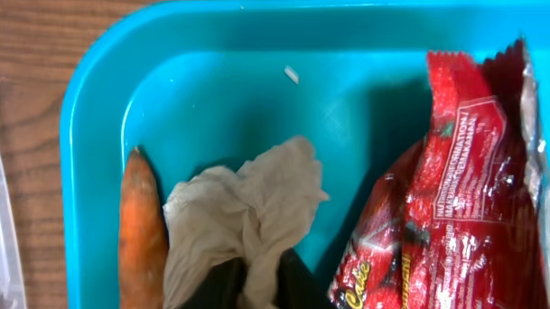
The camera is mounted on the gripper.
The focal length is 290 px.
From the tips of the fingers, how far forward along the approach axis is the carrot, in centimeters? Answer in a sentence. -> The along-axis distance from the fingertips to the carrot works out to 0.9cm.
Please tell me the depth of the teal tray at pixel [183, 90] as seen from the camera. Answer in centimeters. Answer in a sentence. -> The estimated depth of the teal tray from the camera is 11.5cm.
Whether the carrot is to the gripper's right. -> No.
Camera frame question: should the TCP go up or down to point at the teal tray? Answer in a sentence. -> In my own camera frame, to point at the teal tray I have to go up.
